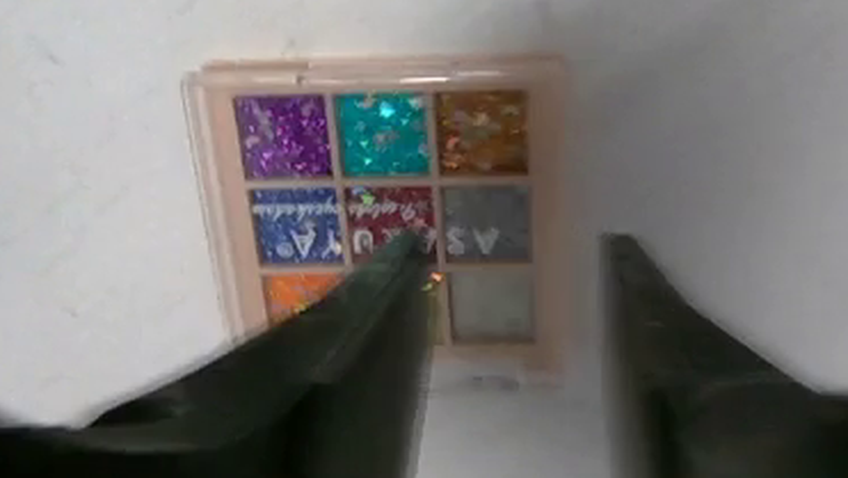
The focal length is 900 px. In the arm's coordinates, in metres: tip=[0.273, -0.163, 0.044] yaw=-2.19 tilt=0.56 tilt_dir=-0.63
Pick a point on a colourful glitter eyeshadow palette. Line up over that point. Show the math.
Colourful glitter eyeshadow palette: pixel (385, 195)
Where the gripper would land: (521, 184)
Gap right in the image ≈ -0.028 m
Gap up in the image ≈ -0.003 m
Image right, in the arm's axes = (cos(yaw), sin(yaw)) = (cos(-2.19), sin(-2.19)) = (-0.580, -0.814)
Image up, in the arm's axes = (-sin(yaw), cos(yaw)) = (0.814, -0.580)
Move = gap right × image right + gap up × image up = -0.028 × (-0.580, -0.814) + (-0.003) × (0.814, -0.580) = (0.014, 0.025) m
Target = tip + move = (0.273, -0.163) + (0.014, 0.025) = (0.287, -0.138) m
Length of the move = √(0.014² + 0.025²) = 0.029 m
Lined up already (within 0.02 m)? 0.029 ≥ 0.02, so no
